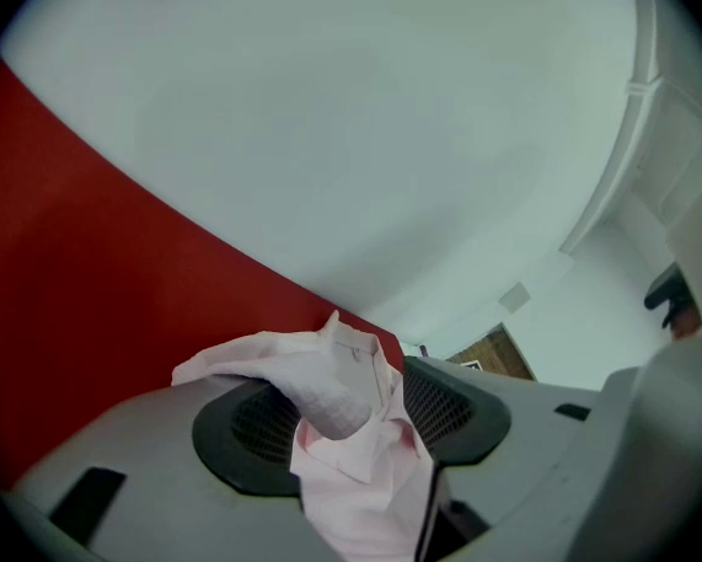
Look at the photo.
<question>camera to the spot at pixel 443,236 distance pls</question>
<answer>311 millimeters</answer>
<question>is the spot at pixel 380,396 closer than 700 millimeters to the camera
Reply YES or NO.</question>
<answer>YES</answer>
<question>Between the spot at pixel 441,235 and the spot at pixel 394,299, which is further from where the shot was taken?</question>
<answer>the spot at pixel 394,299</answer>
